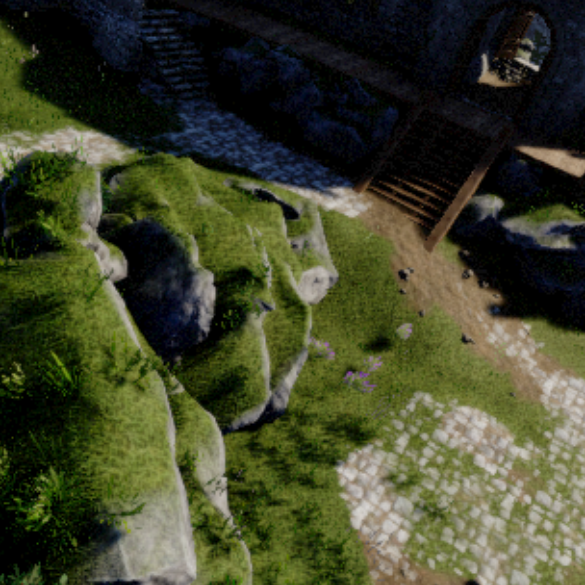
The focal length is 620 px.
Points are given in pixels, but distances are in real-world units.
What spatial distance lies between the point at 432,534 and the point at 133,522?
7740mm

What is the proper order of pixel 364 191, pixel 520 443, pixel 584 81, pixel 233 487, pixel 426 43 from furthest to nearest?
pixel 426 43, pixel 584 81, pixel 364 191, pixel 520 443, pixel 233 487

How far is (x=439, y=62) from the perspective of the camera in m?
25.1

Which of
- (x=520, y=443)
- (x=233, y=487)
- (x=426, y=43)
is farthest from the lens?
(x=426, y=43)

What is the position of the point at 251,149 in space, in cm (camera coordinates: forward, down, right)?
(2159, -471, -150)

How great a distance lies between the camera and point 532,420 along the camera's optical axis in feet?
56.2

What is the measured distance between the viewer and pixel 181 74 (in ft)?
78.2

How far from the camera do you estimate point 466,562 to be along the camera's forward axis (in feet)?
42.0

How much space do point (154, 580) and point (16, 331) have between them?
4.37 m

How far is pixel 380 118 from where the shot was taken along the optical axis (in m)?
22.7

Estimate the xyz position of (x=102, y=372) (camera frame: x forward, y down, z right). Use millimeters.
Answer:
(8994, 1229, -2881)

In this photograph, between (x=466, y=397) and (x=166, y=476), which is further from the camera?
(x=466, y=397)

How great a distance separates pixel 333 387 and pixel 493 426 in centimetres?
447

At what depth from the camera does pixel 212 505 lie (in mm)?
11067

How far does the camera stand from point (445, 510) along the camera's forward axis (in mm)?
13796

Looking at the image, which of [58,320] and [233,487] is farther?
[233,487]

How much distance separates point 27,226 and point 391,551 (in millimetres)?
9816

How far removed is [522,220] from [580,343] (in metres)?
4.58

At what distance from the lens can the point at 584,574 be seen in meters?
13.5

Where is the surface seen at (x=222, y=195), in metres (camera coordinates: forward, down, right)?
(17.83, -2.65, -2.06)

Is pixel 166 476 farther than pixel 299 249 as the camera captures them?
No

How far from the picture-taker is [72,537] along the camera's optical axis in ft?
24.6

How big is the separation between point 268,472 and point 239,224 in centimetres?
626
